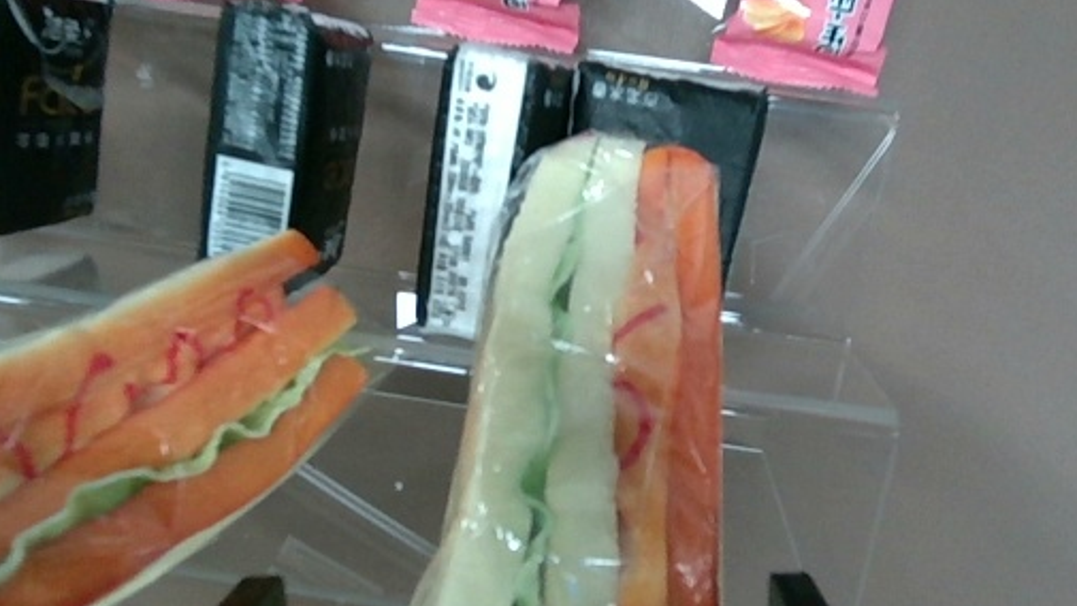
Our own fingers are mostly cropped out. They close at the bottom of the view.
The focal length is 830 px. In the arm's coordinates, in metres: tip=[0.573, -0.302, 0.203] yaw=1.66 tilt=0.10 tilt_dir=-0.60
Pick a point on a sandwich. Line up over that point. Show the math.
Sandwich: pixel (579, 491)
Going straight down, the gripper lands at: (535, 582)
Offset right in the picture ≈ 0.009 m
Offset up in the picture ≈ 0.021 m
Picture right, in the arm's axes = (cos(yaw), sin(yaw)) = (cos(1.66), sin(1.66)) = (-0.089, 0.996)
Picture up, in the arm's axes = (-sin(yaw), cos(yaw)) = (-0.996, -0.089)
Move = offset right × picture right + offset up × picture up = 0.009 × (-0.089, 0.996) + 0.021 × (-0.996, -0.089) = (-0.022, 0.007) m
New position = tip + move = (0.573, -0.302) + (-0.022, 0.007) = (0.551, -0.295) m
Length of the move = √((-0.022)² + 0.007²) = 0.023 m
Already lined up (within 0.02 m)? 0.023 ≥ 0.02, so no
